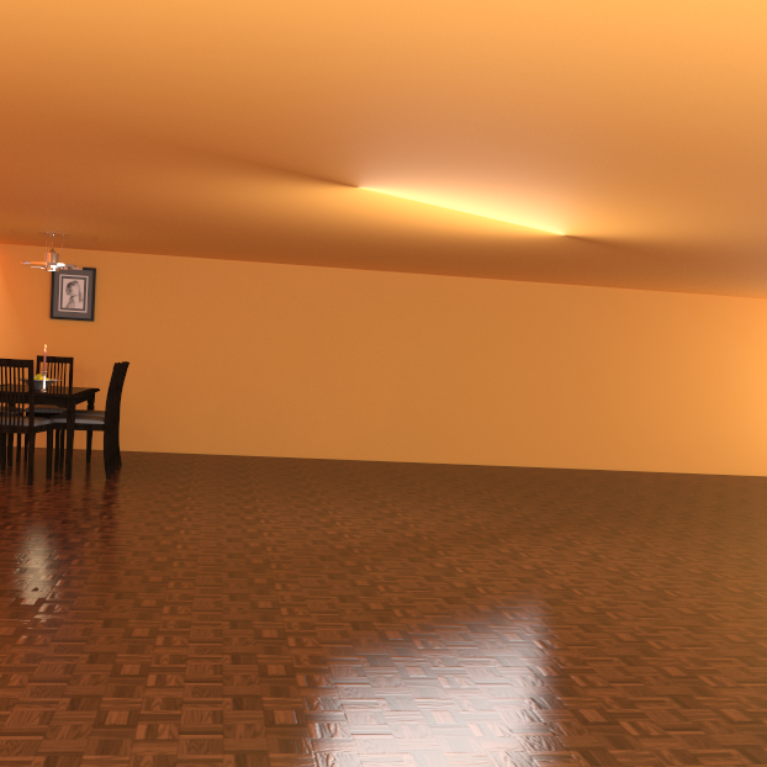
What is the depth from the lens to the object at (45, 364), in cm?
805.5
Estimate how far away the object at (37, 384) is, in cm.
778.7
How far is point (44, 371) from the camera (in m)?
7.517
